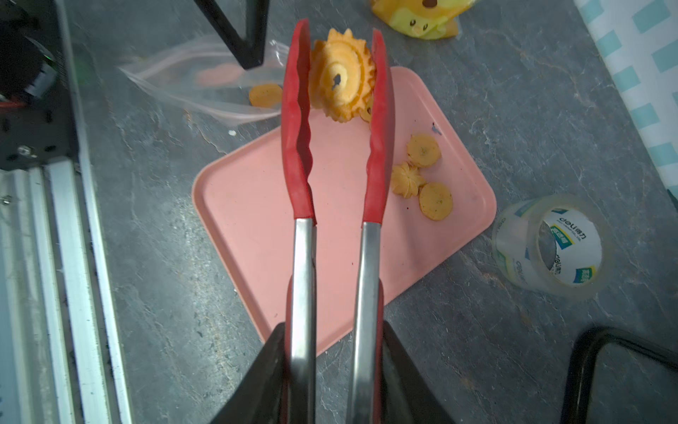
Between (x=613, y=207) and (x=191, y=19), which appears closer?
(x=191, y=19)

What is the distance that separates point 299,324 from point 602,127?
49.6cm

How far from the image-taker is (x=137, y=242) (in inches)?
9.88

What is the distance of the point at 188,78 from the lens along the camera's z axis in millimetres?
286

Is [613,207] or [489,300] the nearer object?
[489,300]

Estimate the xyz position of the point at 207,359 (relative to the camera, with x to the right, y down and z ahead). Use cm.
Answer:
(-12.8, 14.5, 24.0)

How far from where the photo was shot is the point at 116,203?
0.836ft

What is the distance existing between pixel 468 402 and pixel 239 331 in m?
0.26

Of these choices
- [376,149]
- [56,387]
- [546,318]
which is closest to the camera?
[376,149]

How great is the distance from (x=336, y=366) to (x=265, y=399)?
0.22m

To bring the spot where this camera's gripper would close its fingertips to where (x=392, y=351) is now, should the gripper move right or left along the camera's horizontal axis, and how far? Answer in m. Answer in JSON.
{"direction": "right", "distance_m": 0.019}

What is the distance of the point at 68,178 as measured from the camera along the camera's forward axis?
25.4cm

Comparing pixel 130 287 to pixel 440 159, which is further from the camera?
pixel 440 159

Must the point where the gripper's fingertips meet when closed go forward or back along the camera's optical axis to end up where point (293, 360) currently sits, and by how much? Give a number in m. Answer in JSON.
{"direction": "back", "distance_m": 0.022}

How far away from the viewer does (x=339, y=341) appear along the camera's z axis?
25.7 centimetres

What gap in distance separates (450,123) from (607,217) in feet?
0.79

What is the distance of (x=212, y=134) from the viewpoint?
0.912 ft

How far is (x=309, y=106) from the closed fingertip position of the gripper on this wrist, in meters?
0.09

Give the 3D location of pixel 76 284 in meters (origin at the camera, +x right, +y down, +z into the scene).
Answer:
(-0.259, 0.074, 0.239)

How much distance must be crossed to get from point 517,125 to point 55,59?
57.3 centimetres

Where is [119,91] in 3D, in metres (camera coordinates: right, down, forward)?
(-0.248, -0.123, 0.275)

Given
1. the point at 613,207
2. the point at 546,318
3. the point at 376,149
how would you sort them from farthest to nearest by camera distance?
the point at 613,207, the point at 546,318, the point at 376,149

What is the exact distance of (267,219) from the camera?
0.873ft

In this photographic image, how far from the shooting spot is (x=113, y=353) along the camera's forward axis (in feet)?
0.77

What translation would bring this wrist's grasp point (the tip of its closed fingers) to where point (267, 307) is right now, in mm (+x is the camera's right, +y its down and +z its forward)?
(-71, 50, 156)

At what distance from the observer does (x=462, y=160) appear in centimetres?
30.2

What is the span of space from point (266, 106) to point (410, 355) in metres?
0.32
